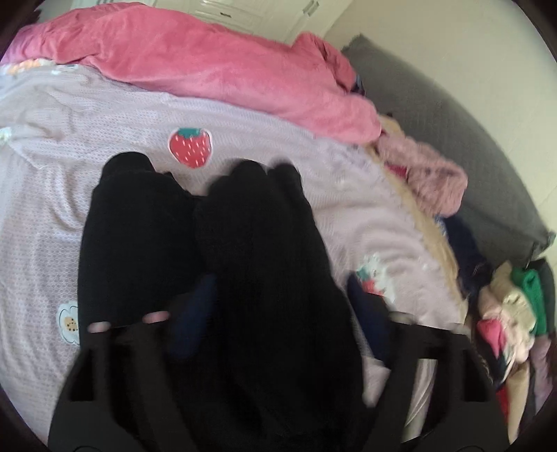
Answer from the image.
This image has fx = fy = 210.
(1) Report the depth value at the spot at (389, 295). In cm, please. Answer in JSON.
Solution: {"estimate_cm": 29.4}
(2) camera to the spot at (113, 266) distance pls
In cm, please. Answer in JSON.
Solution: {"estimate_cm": 10.0}
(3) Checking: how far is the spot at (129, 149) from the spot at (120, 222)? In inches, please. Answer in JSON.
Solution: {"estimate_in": 5.3}
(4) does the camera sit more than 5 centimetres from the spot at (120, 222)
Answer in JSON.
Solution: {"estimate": true}
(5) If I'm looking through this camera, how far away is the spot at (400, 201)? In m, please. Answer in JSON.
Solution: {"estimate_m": 0.553}
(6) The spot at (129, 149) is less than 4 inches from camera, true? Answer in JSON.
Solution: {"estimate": false}
